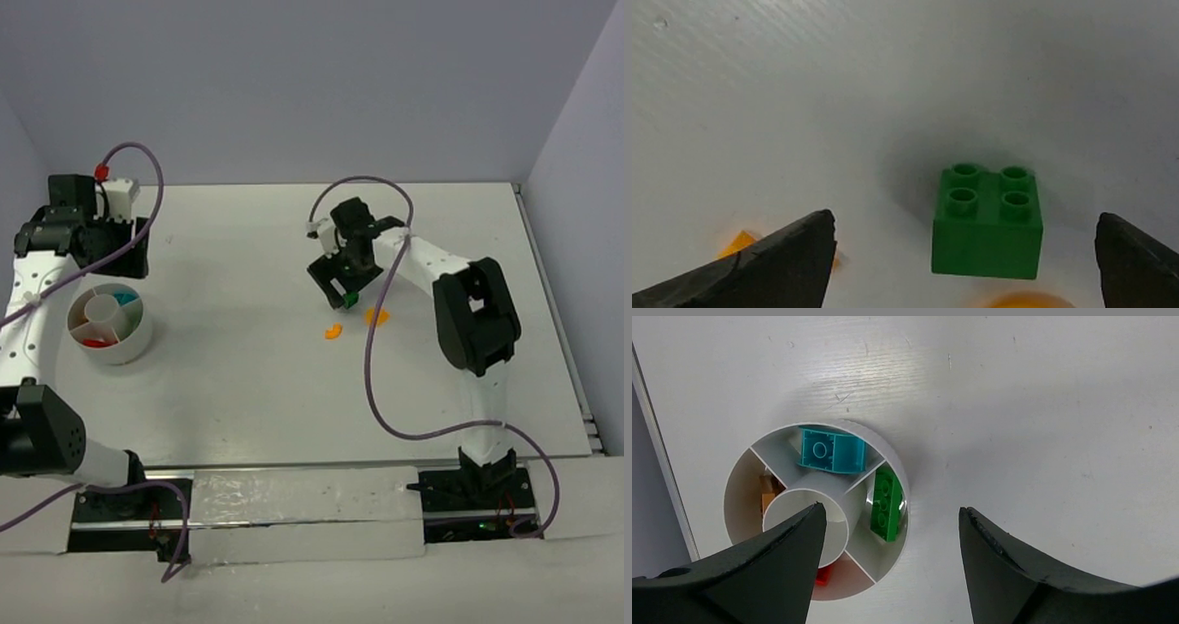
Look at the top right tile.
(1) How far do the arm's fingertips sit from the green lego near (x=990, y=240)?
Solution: 10 mm
